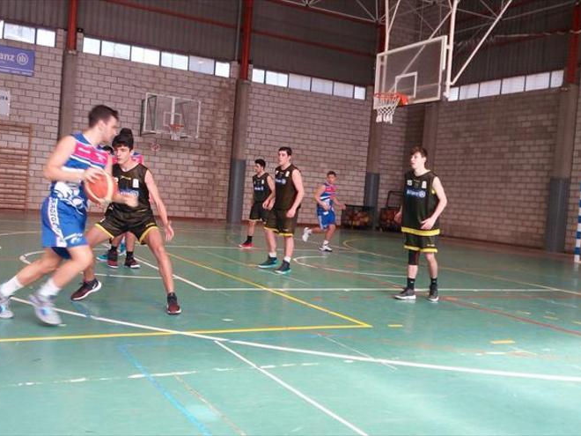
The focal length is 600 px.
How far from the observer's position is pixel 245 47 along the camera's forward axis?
931 inches

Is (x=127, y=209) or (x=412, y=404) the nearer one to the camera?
(x=412, y=404)

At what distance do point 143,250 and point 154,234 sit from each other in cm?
594

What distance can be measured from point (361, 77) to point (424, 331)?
860 inches

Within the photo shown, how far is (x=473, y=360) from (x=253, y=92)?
20535mm

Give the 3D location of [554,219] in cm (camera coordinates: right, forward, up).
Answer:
(882, 2049, -6)

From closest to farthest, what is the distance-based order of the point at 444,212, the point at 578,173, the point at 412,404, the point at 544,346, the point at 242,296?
the point at 412,404, the point at 544,346, the point at 242,296, the point at 578,173, the point at 444,212

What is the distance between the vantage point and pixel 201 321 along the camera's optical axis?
5.78 metres

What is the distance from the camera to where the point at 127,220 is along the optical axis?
6440 mm

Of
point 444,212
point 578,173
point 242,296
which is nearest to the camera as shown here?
point 242,296

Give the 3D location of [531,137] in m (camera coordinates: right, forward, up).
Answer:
(8.59, 21.80, 2.86)

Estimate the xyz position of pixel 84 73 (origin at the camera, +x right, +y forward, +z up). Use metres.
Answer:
(-7.39, 21.15, 5.19)

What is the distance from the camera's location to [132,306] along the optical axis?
20.3 feet

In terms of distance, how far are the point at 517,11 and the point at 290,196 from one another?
1708 cm

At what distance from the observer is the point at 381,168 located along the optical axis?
27800 mm

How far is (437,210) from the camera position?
7.84 meters

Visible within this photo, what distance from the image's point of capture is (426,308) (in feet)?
24.7

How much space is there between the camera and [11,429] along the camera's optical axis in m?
2.93

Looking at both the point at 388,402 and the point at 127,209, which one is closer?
the point at 388,402

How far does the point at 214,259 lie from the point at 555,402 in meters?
7.54

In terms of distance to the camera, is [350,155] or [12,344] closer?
[12,344]

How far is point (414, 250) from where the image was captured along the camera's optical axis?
8023 millimetres

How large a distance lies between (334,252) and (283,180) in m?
4.81
